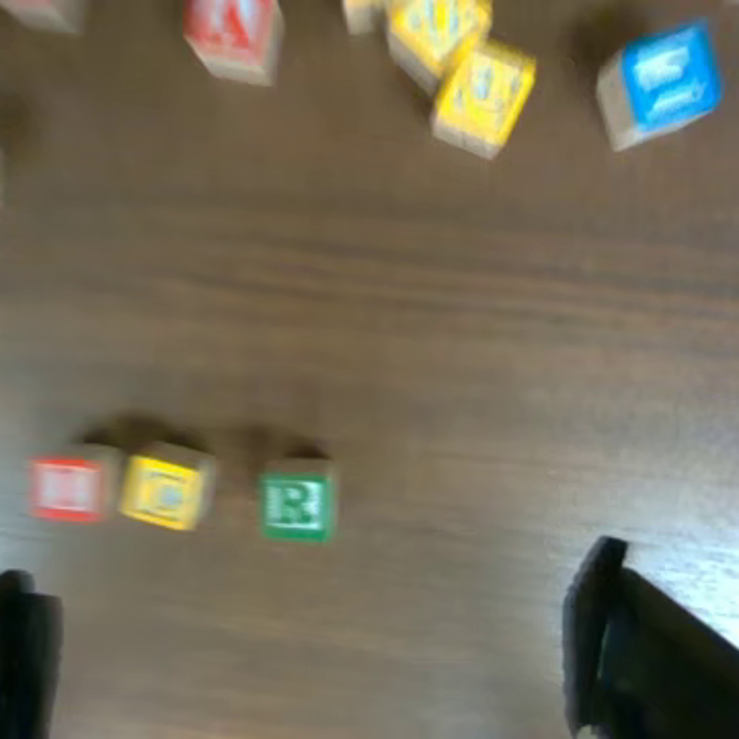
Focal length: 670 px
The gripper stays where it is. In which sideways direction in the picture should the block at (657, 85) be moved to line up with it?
left

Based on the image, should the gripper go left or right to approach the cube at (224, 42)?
left

